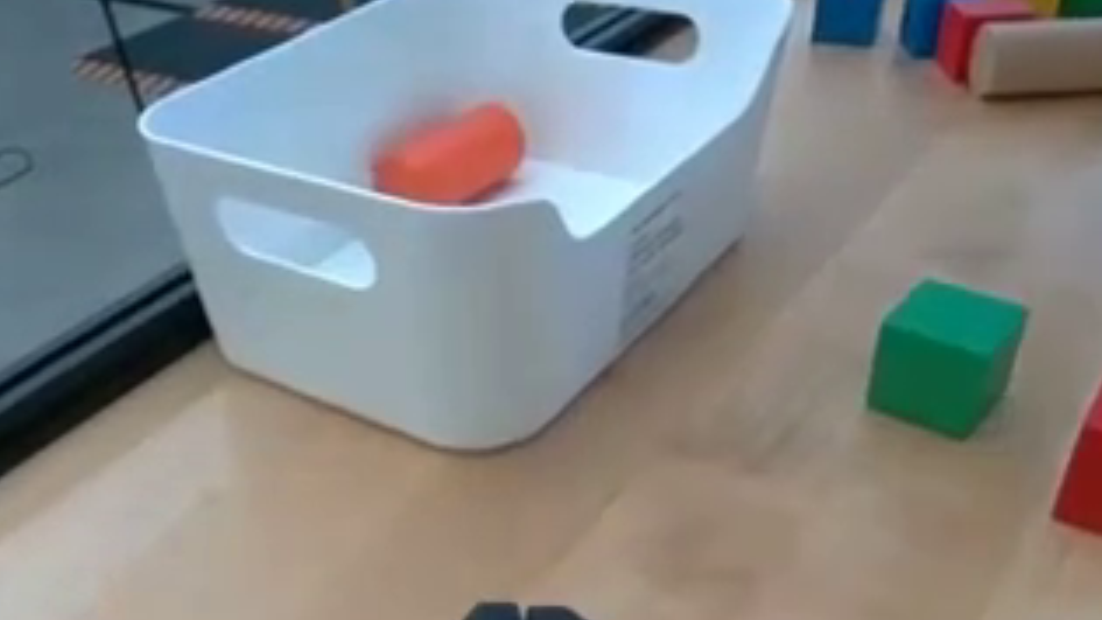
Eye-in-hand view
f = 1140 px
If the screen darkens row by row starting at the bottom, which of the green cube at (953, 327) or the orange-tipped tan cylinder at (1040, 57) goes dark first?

the green cube

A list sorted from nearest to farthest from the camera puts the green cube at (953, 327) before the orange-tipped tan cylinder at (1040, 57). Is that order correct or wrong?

correct

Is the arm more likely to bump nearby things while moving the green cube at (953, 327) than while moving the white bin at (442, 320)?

no

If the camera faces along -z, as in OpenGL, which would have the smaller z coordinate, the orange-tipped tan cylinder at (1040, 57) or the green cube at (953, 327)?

the orange-tipped tan cylinder

